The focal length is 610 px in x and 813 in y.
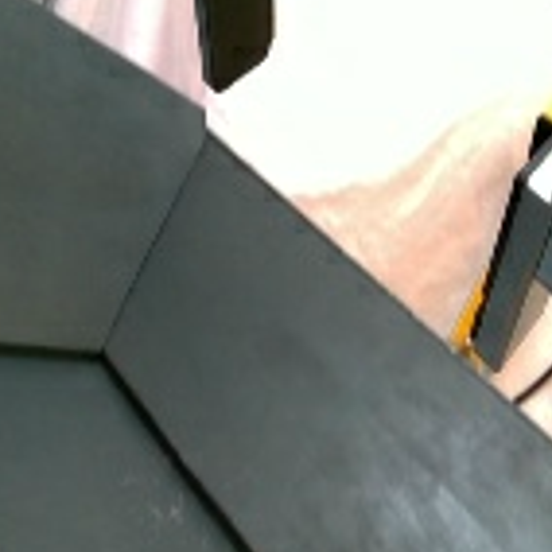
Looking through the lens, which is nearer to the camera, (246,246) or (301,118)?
(246,246)

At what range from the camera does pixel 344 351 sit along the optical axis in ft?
1.58

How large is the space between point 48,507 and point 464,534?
0.26 meters

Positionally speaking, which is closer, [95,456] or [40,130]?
[95,456]

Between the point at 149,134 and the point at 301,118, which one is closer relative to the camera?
the point at 149,134

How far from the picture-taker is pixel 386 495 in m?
0.41

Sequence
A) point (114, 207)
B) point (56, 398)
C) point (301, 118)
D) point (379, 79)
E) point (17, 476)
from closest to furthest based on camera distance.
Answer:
point (17, 476), point (56, 398), point (114, 207), point (379, 79), point (301, 118)

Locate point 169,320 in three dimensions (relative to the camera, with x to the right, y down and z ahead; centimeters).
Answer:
(-8.7, 2.8, 50.5)

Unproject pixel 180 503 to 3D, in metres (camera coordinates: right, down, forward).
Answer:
(-0.064, 0.116, 0.414)

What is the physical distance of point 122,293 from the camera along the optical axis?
20.25 inches

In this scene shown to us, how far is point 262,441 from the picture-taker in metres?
0.44

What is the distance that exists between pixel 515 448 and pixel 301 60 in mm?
409

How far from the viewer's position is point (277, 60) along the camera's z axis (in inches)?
27.89

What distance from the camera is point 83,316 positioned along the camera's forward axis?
480 millimetres

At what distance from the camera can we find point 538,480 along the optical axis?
414 mm

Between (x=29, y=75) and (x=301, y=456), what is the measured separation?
11.54 inches

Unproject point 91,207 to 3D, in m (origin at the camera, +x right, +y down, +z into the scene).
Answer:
(-0.147, -0.041, 0.500)

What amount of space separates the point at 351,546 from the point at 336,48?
1.389ft

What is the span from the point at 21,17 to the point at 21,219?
11.9 cm

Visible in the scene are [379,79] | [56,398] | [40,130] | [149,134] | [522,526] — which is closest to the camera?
[522,526]

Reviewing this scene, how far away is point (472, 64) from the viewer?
0.58 meters

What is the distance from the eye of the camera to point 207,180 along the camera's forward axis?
1.966 feet

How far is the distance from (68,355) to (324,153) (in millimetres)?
310
